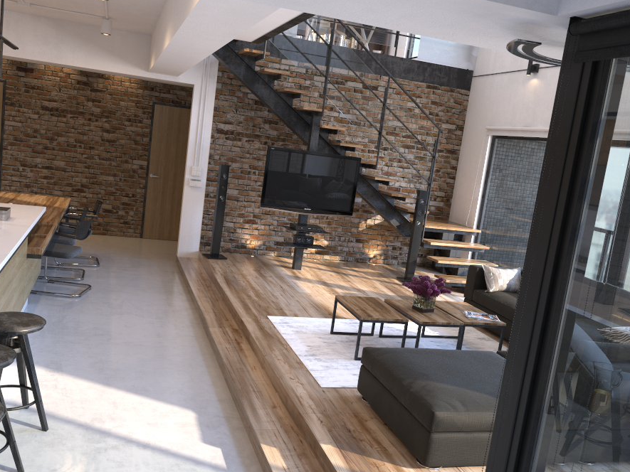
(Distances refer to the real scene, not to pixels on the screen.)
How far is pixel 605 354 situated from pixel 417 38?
25.8ft

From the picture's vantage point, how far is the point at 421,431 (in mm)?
3326

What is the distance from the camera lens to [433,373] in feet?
12.1

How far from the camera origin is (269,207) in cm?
768

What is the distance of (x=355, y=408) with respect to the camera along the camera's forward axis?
3.99m

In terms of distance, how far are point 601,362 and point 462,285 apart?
6249 millimetres

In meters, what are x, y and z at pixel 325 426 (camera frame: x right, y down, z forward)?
(0.06, 1.11, 3.67)

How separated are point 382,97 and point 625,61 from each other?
619cm

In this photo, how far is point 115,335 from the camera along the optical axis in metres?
5.34

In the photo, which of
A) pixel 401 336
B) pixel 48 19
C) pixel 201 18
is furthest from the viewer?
pixel 48 19

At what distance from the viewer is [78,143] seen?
9421 mm

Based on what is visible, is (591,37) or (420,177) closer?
(591,37)

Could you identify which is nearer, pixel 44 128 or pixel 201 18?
pixel 201 18

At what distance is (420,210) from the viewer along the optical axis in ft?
26.7

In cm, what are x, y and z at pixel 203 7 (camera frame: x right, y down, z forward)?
(-57, -117, 324)

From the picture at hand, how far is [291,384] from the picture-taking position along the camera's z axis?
4.23m

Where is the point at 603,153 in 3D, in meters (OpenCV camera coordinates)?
(0.82, -0.24, 1.81)

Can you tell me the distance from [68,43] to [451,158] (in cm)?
540

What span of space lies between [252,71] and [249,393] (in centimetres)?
473

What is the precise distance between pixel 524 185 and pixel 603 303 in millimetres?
6513

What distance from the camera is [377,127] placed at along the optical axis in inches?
310

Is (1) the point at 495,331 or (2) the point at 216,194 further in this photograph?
(2) the point at 216,194

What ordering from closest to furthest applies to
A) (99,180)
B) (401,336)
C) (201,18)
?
(201,18)
(401,336)
(99,180)
